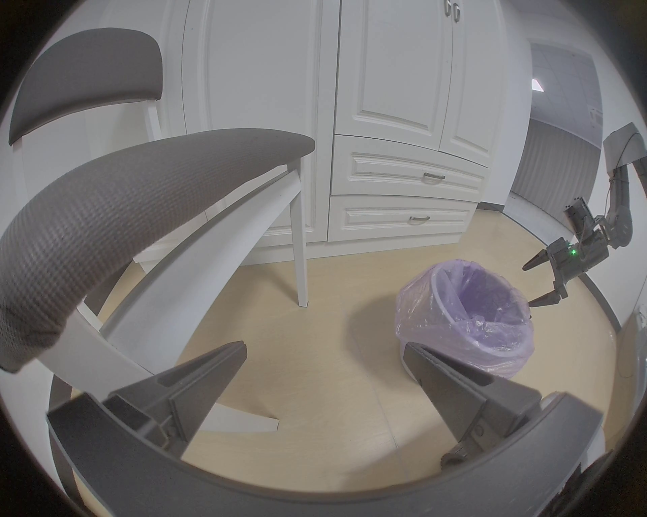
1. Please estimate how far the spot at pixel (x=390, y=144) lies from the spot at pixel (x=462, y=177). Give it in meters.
about 0.400 meters
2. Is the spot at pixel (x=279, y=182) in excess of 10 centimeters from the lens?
yes
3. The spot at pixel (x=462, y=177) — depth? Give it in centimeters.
about 57.5 centimeters
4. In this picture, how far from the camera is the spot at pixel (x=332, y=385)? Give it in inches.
about 13.7 inches
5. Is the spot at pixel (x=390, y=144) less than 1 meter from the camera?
yes
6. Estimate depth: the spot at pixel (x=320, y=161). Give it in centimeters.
about 46.6 centimeters
